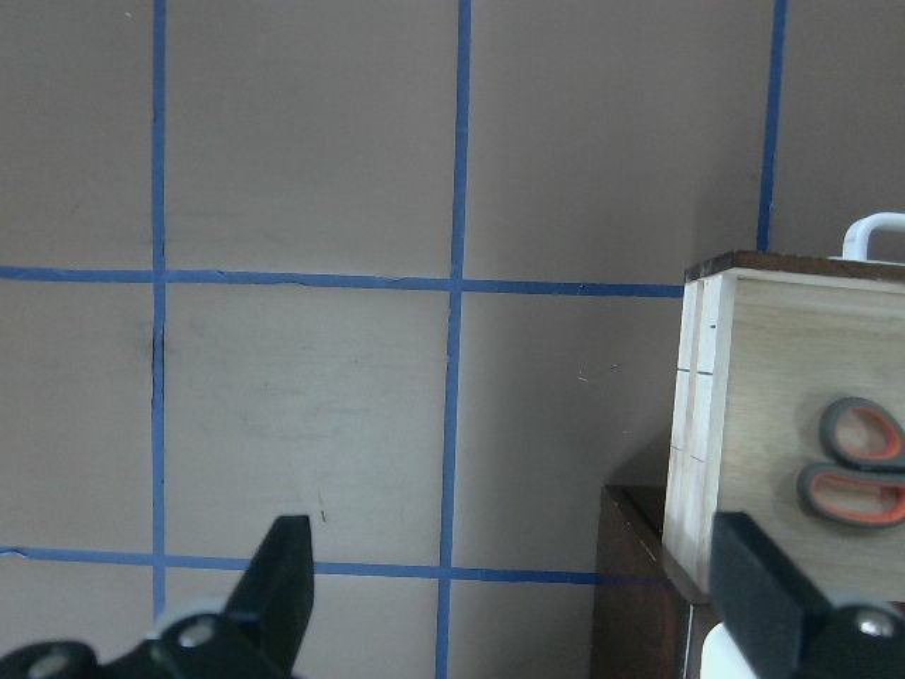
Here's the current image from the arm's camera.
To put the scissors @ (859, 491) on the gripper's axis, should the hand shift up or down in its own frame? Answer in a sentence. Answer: In gripper coordinates, the vertical direction toward the scissors @ (859, 491) is down.
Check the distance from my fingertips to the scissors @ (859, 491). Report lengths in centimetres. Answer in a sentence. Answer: The scissors @ (859, 491) sit 32.8 centimetres from the gripper's fingertips.
